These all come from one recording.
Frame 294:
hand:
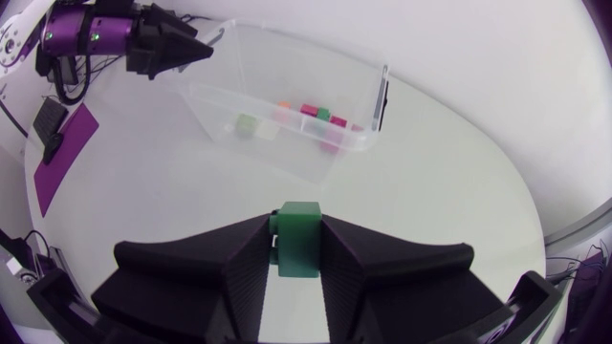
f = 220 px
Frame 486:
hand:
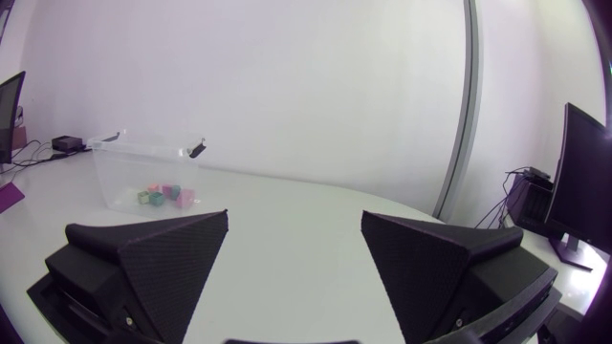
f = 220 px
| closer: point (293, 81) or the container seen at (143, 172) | The container seen at (143, 172). |
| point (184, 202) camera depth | 44.2 cm. |
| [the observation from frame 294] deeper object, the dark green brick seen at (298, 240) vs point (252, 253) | The dark green brick seen at (298, 240). |
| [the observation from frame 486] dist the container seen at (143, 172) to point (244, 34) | 58.7 cm. |
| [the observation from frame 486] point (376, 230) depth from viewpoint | 8.8 cm. |
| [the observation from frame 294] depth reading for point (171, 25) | 20.7 cm. |
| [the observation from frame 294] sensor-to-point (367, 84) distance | 32.9 cm. |
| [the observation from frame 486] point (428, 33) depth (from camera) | 67.4 cm. |
